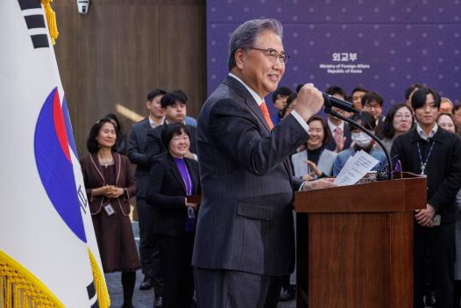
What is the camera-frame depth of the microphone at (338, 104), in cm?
488.0
